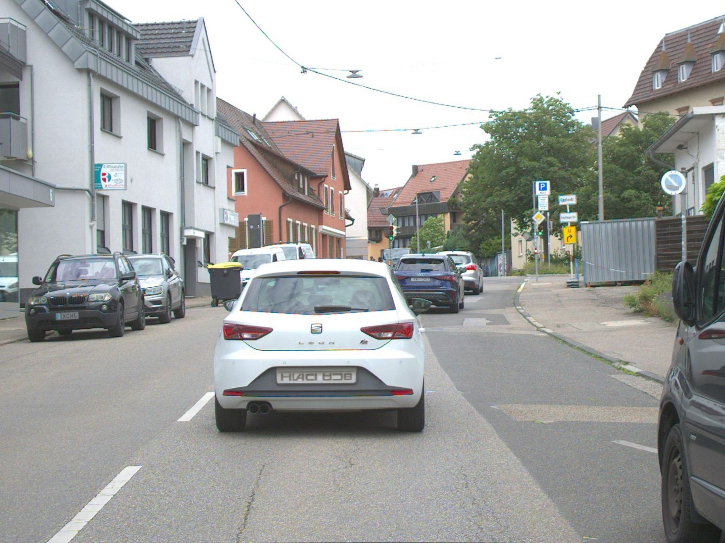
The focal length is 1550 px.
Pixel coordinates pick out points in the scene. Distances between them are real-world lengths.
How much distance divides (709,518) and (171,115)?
4858cm

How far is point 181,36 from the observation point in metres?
61.0

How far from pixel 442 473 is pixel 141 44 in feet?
149

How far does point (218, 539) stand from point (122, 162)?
40.8m

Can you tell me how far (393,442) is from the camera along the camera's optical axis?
486 inches

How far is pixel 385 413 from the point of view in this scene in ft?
39.3

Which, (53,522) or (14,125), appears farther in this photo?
(14,125)

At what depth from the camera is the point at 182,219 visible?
56281 millimetres

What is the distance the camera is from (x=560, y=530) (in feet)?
28.2

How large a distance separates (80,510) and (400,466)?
2.62 m

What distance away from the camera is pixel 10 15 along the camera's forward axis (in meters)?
46.4

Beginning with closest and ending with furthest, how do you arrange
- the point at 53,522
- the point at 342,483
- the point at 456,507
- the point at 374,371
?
1. the point at 53,522
2. the point at 456,507
3. the point at 342,483
4. the point at 374,371

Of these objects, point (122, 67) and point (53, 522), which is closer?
point (53, 522)

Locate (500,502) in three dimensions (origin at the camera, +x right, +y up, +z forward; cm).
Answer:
(84, -140, 948)

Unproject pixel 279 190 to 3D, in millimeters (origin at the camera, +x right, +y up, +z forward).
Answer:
(-4169, 4067, 78279)

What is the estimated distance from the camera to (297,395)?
11.9m

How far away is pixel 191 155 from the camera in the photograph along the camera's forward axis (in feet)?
187

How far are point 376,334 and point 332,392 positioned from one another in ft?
1.80

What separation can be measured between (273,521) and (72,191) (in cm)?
3827

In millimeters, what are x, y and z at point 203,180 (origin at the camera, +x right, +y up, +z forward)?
(-6099, 3454, 59450)

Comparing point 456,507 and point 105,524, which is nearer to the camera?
point 105,524

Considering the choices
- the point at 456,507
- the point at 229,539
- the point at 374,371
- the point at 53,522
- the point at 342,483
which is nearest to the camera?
the point at 229,539

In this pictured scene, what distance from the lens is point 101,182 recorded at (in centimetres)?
4613
